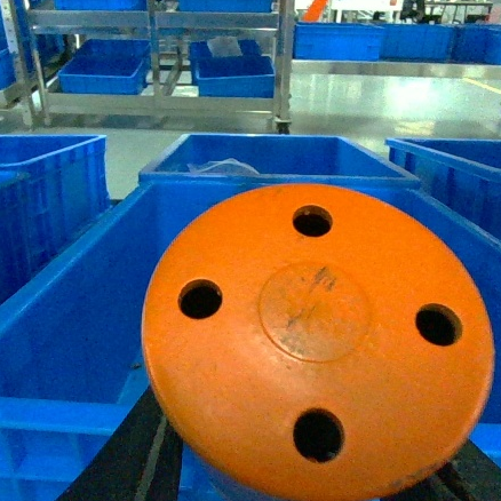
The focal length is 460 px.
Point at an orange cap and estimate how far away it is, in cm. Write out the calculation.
Position in the image: (318, 341)
Endpoints: (158, 266), (474, 424)
Span in pixels = sqrt((474 - 158)^2 + (424 - 266)^2) = 353 px
True span ≈ 5.0 cm
Depth = focal length * true span / span in pixels = 460 * 5.0 / 353 = 6.5 cm
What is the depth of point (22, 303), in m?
0.232
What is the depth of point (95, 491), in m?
0.064
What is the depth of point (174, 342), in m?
0.064
